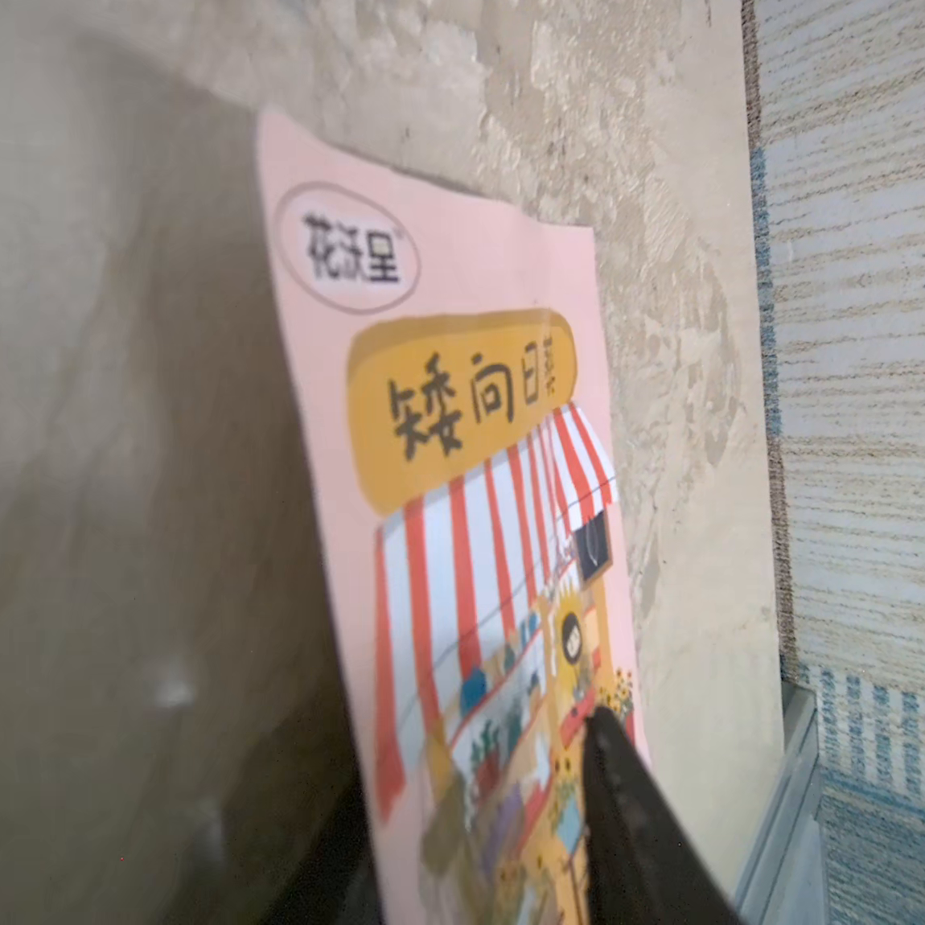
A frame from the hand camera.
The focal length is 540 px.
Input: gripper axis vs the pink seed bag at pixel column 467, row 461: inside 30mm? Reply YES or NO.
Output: NO
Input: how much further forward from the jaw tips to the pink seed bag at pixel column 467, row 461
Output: To be level with the pink seed bag at pixel column 467, row 461, the gripper must still advance 1.0cm.
